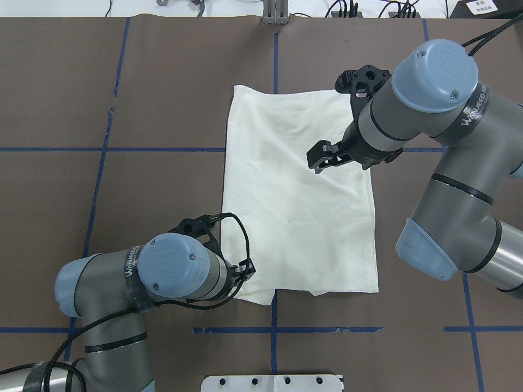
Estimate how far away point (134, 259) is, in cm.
47.9
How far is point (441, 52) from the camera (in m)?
0.39
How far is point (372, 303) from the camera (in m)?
0.78
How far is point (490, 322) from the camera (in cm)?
76.6
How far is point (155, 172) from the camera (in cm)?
87.8
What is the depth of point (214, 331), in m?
0.76
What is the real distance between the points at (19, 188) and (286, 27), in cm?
76.1
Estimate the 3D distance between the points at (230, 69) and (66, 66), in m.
0.42
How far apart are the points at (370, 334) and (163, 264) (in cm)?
48.1
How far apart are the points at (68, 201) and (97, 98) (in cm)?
26.8
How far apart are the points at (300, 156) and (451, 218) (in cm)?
49.3
